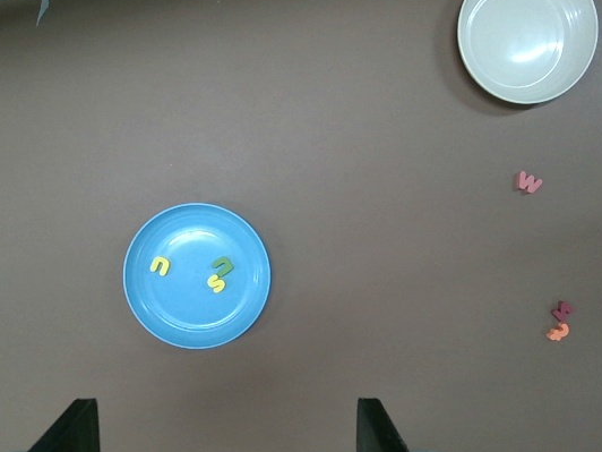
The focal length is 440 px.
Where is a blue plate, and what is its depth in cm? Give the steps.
Position in the image: (194, 304)
Endpoints: (123, 276), (269, 276)
Apparent span = 269 - 123 = 146 px
Actual span ≈ 19.6 cm
Distance = focal length · actual span / apparent span = 440 · 19.6 / 146 = 59.1 cm
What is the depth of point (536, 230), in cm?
63.4
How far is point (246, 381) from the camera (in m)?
0.623
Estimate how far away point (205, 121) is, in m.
0.606
